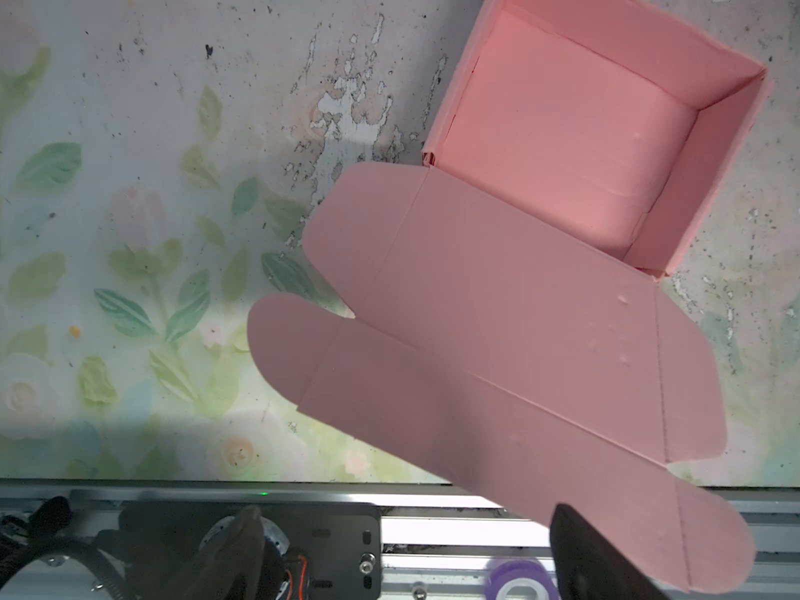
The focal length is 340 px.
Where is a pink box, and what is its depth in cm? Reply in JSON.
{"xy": [601, 107], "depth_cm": 21.6}
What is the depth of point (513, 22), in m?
0.21
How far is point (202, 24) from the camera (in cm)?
21.9
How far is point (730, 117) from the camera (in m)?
0.19
